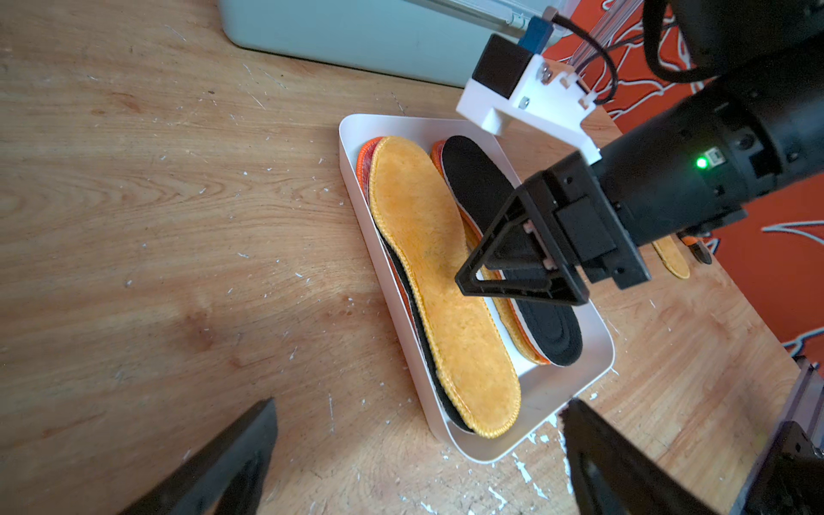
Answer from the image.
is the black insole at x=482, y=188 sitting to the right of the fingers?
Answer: Yes
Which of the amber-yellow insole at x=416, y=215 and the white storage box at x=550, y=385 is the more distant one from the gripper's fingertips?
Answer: white storage box
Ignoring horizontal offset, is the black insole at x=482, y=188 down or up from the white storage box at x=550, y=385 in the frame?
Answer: up
